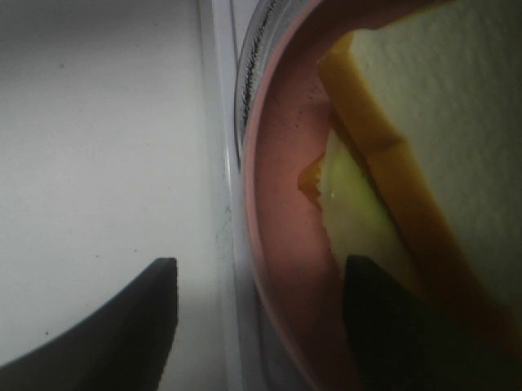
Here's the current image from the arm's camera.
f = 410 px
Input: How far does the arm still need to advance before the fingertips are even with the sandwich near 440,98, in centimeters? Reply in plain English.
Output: For the fingertips to be even with the sandwich near 440,98, the arm must advance 3.5 cm.
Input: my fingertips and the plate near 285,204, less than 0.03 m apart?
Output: Nope.
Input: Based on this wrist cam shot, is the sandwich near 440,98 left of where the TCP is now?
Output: Nope.
